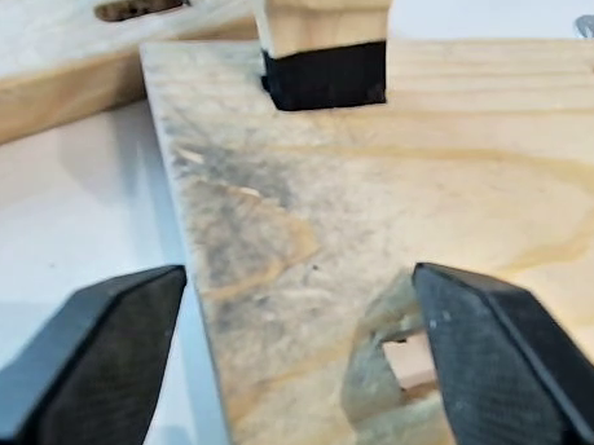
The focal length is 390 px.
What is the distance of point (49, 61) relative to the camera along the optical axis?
14.8 cm

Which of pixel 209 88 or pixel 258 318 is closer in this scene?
pixel 258 318

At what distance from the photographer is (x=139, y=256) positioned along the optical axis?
0.132 m

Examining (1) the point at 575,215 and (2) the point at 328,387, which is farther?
(1) the point at 575,215

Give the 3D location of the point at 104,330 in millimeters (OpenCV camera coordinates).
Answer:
(-32, 18, 63)

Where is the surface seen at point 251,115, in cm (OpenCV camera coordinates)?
(-1.5, -3.4, 13.2)

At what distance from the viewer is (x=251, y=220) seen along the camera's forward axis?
0.351 ft

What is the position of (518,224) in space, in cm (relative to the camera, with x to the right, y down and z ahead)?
(6.8, 0.1, 12.3)

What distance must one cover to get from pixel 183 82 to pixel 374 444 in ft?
0.409

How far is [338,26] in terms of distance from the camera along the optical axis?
13.4 cm

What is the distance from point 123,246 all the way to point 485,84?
0.150 m

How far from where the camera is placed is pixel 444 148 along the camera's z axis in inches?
5.36

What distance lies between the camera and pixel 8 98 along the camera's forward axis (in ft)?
0.473

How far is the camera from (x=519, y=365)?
0.059 meters

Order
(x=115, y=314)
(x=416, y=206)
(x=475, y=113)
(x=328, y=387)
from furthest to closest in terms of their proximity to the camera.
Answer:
(x=475, y=113) > (x=416, y=206) > (x=328, y=387) > (x=115, y=314)

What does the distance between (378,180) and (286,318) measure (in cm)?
5.4

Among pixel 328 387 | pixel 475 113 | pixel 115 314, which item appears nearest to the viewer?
pixel 115 314

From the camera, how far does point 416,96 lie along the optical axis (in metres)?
0.150

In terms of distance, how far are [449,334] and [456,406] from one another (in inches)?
0.56

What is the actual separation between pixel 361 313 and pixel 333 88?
0.255 ft

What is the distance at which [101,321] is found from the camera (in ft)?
0.210

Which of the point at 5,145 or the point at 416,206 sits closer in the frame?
the point at 416,206

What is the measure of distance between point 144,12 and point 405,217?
14.8 cm
